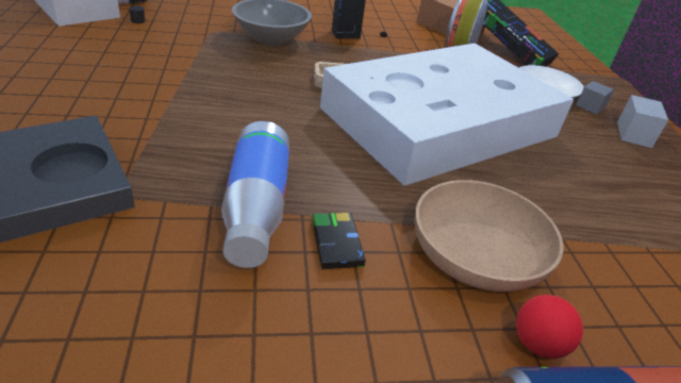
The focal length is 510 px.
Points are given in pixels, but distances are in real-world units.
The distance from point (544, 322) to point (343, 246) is 14.6 cm.
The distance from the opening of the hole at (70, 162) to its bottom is 1.0 cm.
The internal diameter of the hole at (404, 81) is 4.0 cm.
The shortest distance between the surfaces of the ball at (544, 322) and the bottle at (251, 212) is 17.0 cm.
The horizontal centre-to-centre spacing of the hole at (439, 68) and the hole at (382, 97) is 10.6 cm.
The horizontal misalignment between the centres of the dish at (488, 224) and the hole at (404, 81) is 19.6 cm.
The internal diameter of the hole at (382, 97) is 2.6 cm.
